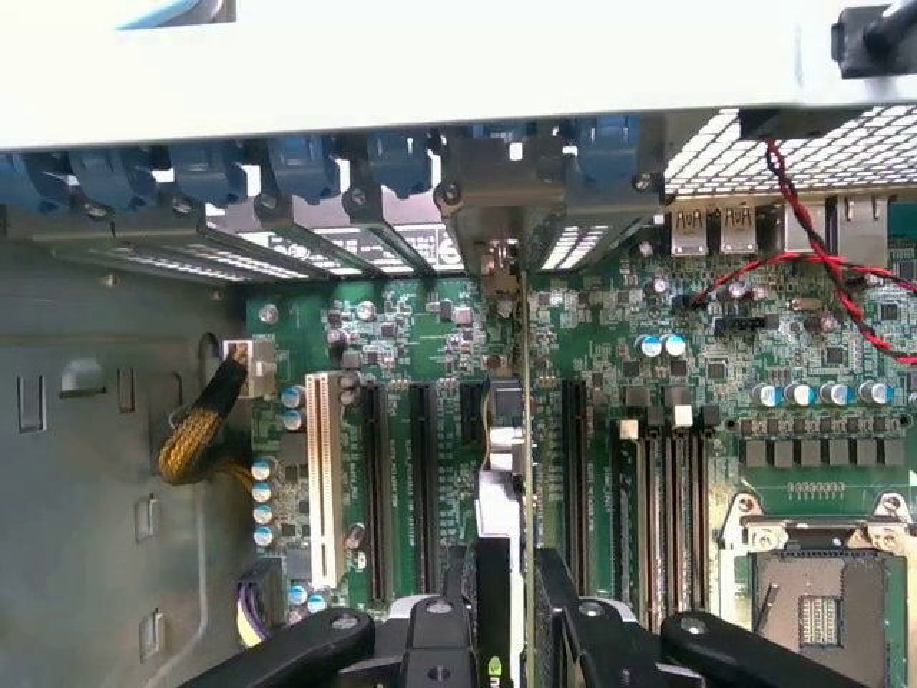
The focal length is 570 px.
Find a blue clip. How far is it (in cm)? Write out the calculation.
Pixel: (211, 175)
Edge pixels: (175, 177), (244, 173)
Span in pixels = sqrt((244 - 175)^2 + (177 - 173)^2) = 69 px
True span ≈ 1.3 cm
Distance from the camera = focal length * true span / span in pixels = 570 * 1.3 / 69 = 10.7 cm
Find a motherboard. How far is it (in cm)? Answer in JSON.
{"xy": [724, 450], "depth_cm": 22.6}
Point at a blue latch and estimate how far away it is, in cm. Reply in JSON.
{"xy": [116, 178], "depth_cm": 11.4}
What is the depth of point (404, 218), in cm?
13.0
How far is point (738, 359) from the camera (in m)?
0.224
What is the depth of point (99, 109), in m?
0.085
